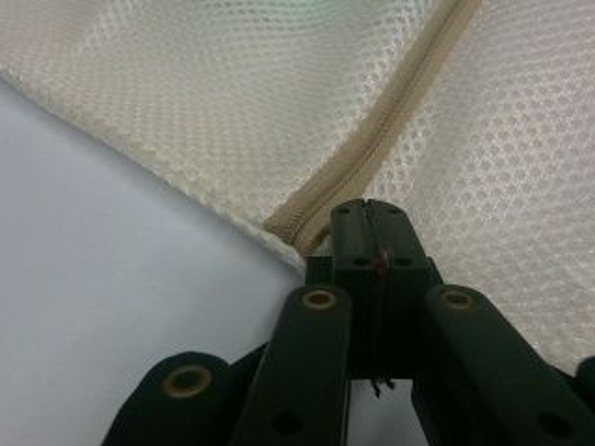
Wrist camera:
Tell me the distance from the viewpoint to the spot at <261, 123>. Reply in plain English. Answer: The spot at <261, 123> appears at a camera distance of 5.5 inches.
Could you tell me how far apart the spot at <359, 407> and the zipper tape at <380, 140> really are? Reply in plain English. It may not be in the frame, in which case answer null. Answer: The zipper tape at <380, 140> lies at a distance from the spot at <359, 407> of about 2.8 inches.
How much is the distance from the spot at <127, 246> to the spot at <214, 69>? Reply in plain English. Answer: The distance of the spot at <127, 246> from the spot at <214, 69> is about 2.9 inches.
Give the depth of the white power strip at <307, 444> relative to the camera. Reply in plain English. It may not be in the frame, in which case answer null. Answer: null
